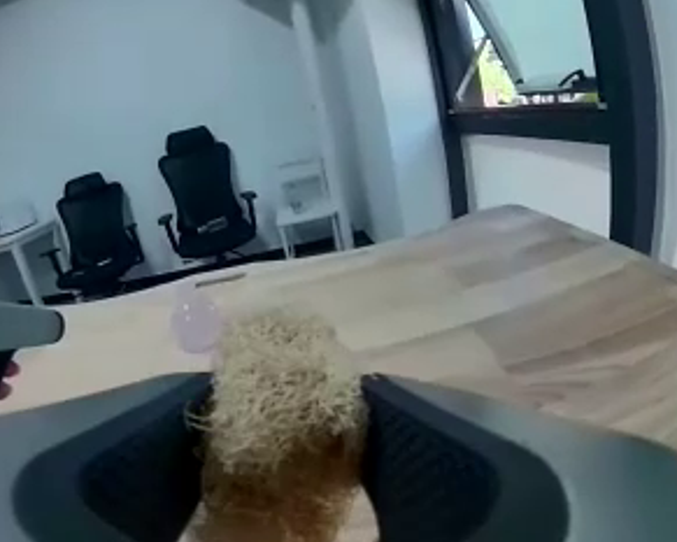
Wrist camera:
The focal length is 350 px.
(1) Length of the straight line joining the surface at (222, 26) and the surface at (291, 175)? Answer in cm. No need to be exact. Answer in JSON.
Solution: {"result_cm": 122}
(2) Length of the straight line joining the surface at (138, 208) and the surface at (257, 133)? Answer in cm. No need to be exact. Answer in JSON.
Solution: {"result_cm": 108}
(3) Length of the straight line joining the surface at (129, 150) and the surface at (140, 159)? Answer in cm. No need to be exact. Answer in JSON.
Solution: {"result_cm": 12}
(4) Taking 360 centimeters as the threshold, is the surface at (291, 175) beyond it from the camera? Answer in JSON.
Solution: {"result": false}
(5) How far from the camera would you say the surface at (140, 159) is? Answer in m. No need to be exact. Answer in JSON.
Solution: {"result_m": 2.23}
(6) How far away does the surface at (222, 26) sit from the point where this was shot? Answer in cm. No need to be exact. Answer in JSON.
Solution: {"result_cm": 201}
